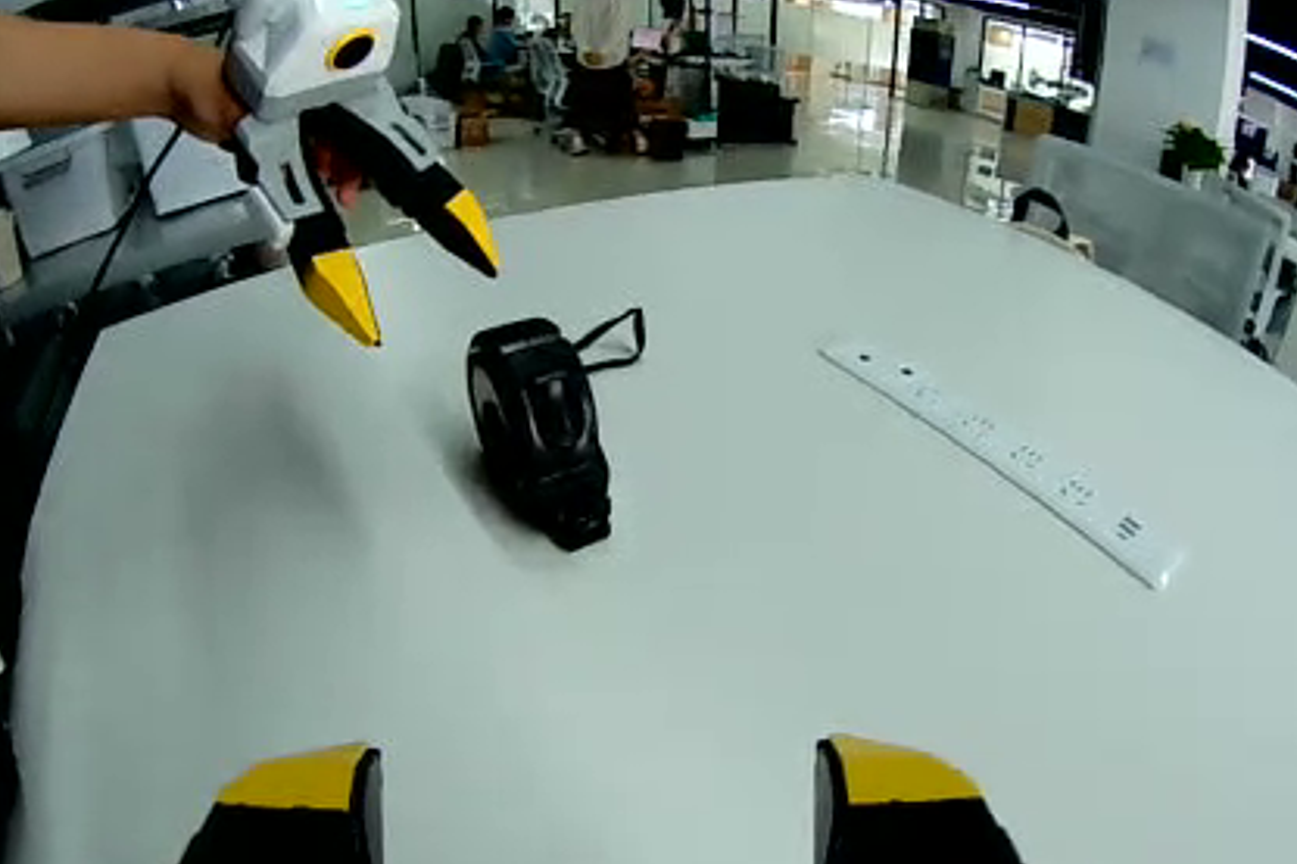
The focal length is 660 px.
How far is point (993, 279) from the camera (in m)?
0.625
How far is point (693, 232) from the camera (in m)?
0.699
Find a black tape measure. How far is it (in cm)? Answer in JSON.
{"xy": [534, 407], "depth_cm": 29.1}
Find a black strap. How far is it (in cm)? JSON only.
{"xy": [637, 313], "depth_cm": 45.4}
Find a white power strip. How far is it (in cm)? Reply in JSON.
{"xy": [1108, 522], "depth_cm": 30.6}
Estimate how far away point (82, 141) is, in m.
0.897
